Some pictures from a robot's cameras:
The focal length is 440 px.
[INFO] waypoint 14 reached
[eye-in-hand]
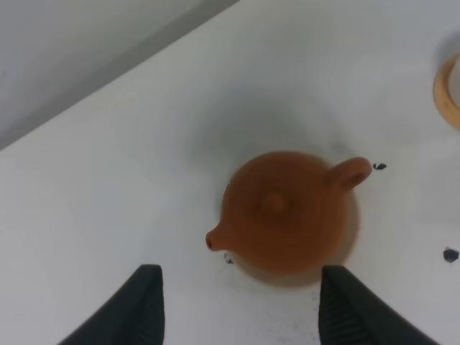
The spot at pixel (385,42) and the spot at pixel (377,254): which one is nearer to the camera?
Between the spot at pixel (385,42) and the spot at pixel (377,254), the one more in the foreground is the spot at pixel (377,254).

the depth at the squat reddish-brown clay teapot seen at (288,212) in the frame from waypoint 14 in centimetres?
The distance from the camera to the squat reddish-brown clay teapot seen at (288,212) in the frame from waypoint 14 is 35.4 cm.

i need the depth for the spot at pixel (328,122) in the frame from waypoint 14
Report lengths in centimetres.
The image puts the spot at pixel (328,122) in the frame from waypoint 14 at a depth of 37.6 cm.

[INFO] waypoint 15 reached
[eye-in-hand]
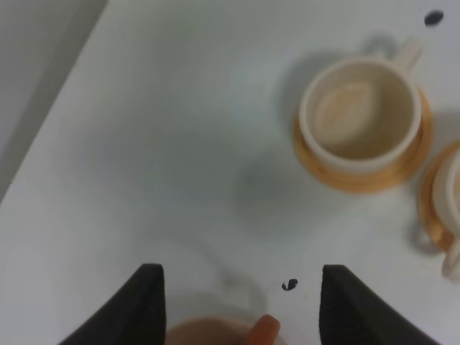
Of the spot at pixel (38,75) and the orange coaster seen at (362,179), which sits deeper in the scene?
Given the spot at pixel (38,75) and the orange coaster seen at (362,179), the farther one from the lens is the spot at pixel (38,75).

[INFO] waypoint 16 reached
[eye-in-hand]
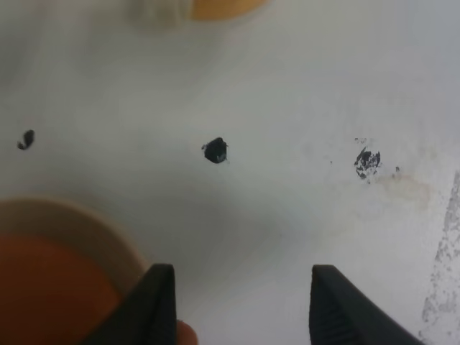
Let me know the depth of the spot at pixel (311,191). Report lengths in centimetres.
Along the camera's viewing axis, the spot at pixel (311,191) is 17.3 cm out.

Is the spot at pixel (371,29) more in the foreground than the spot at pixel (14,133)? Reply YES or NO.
YES

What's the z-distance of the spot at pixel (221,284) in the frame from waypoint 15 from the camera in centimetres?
The spot at pixel (221,284) in the frame from waypoint 15 is at a depth of 26.7 cm.

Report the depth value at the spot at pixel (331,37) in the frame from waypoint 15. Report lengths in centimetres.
The camera is separated from the spot at pixel (331,37) in the frame from waypoint 15 by 26.9 cm.

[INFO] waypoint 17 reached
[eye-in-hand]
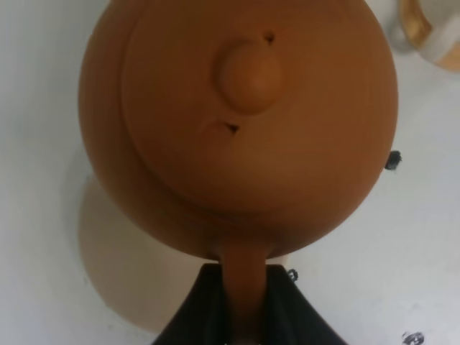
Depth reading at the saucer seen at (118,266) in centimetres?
The saucer seen at (118,266) sits 24.0 cm from the camera.

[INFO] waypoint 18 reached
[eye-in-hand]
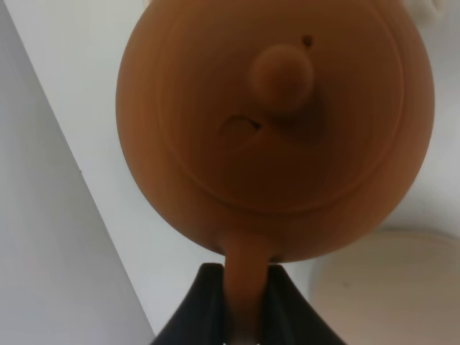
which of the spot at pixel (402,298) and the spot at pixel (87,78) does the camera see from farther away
Comparing how far the spot at pixel (402,298) and the spot at pixel (87,78) are from the camera, the farther is the spot at pixel (87,78).

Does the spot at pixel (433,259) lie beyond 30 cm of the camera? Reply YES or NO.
NO

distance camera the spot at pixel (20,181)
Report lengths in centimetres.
The range from the camera to the spot at pixel (20,181) is 34.7 cm.

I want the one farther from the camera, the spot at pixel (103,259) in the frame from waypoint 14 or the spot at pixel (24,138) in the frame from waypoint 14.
As for the spot at pixel (103,259) in the frame from waypoint 14 and the spot at pixel (24,138) in the frame from waypoint 14, the farther away is the spot at pixel (24,138) in the frame from waypoint 14.

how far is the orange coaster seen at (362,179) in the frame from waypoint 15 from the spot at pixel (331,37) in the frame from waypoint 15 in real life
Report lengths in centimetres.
A straight line from the spot at pixel (331,37) in the frame from waypoint 15 to the orange coaster seen at (362,179) in the frame from waypoint 15 would be 9.0 cm long.

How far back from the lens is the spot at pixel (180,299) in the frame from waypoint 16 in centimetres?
The spot at pixel (180,299) in the frame from waypoint 16 sits 18.6 cm from the camera.

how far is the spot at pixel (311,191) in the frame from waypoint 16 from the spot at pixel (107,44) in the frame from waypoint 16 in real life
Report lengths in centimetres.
The distance separating the spot at pixel (107,44) in the frame from waypoint 16 and the spot at pixel (311,191) in the frame from waypoint 16 is roughly 10.3 cm.

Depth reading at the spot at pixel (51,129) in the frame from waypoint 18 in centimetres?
The spot at pixel (51,129) in the frame from waypoint 18 is at a depth of 36.2 cm.

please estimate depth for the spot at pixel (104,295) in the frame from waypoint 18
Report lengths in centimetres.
From where the picture was taken, the spot at pixel (104,295) in the frame from waypoint 18 is about 38.3 cm away.

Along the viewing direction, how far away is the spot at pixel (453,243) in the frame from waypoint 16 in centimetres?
The distance between the lens and the spot at pixel (453,243) in the frame from waypoint 16 is 16.7 cm.

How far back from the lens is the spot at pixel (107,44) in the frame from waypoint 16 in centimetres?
From the lens, the spot at pixel (107,44) in the frame from waypoint 16 is about 18.2 cm away.

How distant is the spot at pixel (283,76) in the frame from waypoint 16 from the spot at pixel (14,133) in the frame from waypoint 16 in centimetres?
The 3D distance between the spot at pixel (14,133) in the frame from waypoint 16 and the spot at pixel (283,76) in the frame from waypoint 16 comes to 11.9 cm.

